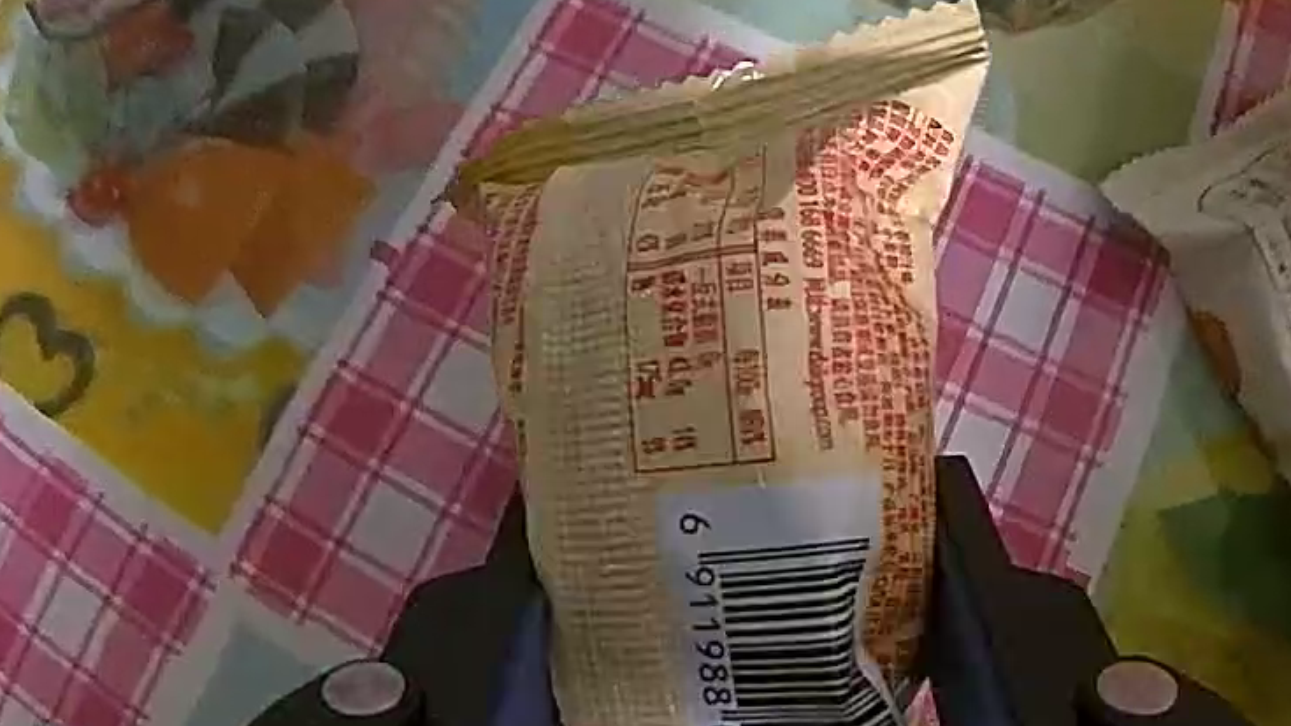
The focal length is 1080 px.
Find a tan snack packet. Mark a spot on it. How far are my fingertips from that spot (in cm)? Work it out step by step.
Where the fingertips would meet: at (732, 492), depth ≈ 13.1 cm
Tan snack packet: at (740, 391), depth ≈ 9.4 cm
Ahead = object depth - fingertip depth = 9.4 - 13.1 = -3.7 cm
Right of the fingertips ≈ 0.1 cm
Down from the fingertips ≈ -1.9 cm
Distance = sqrt(ahead^2 + right^2 + down^2) = sqrt((-3.7)^2 + 0.1^2 + (-1.9)^2) = 4.2 cm
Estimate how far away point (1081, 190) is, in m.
0.191
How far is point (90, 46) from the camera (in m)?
0.192
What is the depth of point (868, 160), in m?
0.103
